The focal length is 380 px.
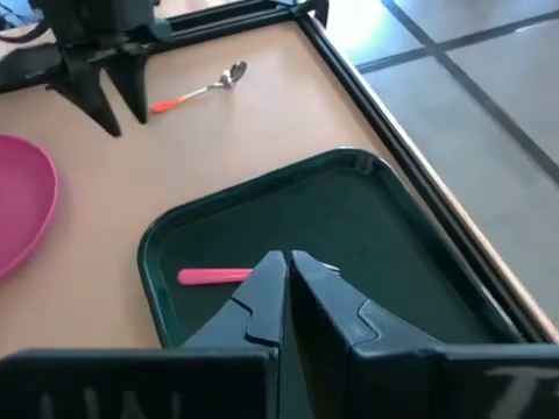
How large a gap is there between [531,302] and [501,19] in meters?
2.499

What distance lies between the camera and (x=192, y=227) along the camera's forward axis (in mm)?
502

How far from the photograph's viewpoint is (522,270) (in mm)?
1424

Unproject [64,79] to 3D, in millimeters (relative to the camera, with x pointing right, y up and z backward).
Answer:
(-195, 118, -333)

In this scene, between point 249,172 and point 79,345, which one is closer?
point 79,345

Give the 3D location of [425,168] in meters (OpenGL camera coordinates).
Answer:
(0.211, 0.060, -0.563)

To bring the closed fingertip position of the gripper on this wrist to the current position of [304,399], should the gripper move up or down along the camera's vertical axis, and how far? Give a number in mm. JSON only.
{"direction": "down", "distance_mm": 176}

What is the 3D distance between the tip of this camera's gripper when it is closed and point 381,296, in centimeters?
36.5

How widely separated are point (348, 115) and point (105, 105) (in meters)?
0.405

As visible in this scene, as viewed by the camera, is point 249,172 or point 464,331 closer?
point 464,331

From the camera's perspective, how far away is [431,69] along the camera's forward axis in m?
2.085

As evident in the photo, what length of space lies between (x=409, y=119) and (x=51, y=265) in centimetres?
175.1

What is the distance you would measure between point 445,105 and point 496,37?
70.4 centimetres

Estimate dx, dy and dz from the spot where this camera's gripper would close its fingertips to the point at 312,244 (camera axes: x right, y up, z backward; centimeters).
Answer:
(3.7, -2.6, -37.1)

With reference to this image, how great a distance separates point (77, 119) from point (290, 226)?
0.426 meters

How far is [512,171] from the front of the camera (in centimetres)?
168.4

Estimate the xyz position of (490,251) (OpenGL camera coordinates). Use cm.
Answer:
(25.9, -5.2, -47.9)

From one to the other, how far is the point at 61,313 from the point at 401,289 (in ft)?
1.354

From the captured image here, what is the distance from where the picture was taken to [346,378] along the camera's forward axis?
0.064 m

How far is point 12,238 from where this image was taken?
488 millimetres

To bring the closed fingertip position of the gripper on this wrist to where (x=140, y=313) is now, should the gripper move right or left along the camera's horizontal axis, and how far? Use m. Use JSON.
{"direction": "left", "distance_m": 0.175}

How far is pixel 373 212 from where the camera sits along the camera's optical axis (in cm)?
51.3

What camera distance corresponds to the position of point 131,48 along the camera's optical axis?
372mm

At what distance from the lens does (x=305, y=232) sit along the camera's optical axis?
1.605 feet

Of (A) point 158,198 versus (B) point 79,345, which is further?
(A) point 158,198
